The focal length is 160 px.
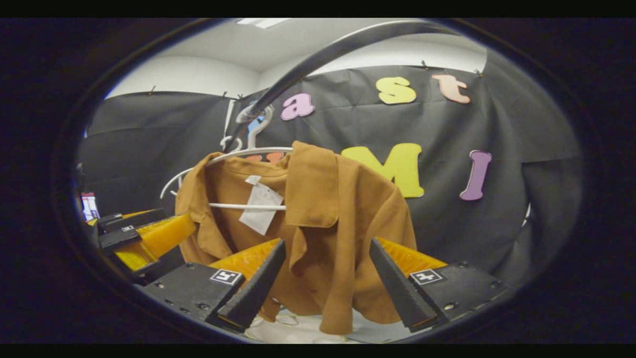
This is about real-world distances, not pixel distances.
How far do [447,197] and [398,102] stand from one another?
0.514 metres

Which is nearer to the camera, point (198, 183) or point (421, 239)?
point (198, 183)

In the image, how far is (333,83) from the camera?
0.685 meters

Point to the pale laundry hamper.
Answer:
[283, 330]

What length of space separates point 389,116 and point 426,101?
0.223 m

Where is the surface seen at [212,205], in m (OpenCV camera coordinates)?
(-0.162, 0.040, 0.201)

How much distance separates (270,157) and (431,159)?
0.813 metres

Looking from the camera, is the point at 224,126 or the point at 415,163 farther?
the point at 224,126

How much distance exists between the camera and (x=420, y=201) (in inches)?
22.15

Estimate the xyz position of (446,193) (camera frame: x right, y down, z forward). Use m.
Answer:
(0.532, 0.052, 0.499)

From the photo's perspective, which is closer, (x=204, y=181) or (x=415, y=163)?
(x=204, y=181)

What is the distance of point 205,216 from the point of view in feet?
0.591

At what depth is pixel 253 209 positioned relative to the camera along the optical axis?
0.205m

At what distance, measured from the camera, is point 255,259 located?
0.096m

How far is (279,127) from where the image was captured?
84.7cm

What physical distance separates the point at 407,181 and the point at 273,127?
767mm

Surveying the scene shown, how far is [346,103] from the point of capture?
0.673 m

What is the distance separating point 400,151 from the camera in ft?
1.934
